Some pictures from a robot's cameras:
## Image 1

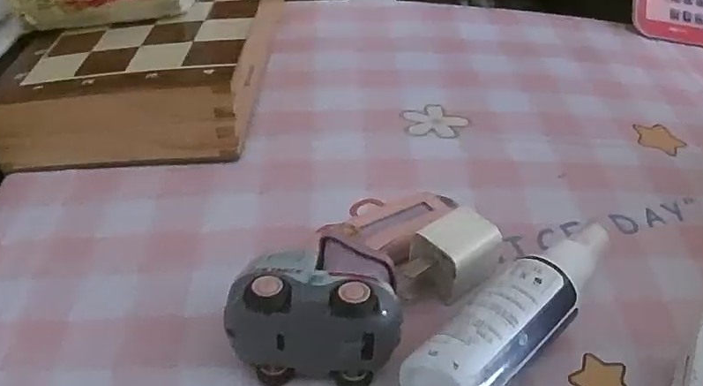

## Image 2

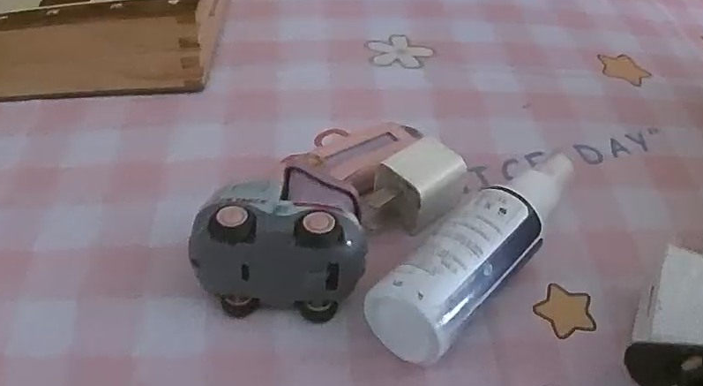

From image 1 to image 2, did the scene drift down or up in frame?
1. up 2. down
1

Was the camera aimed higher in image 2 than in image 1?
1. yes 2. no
2

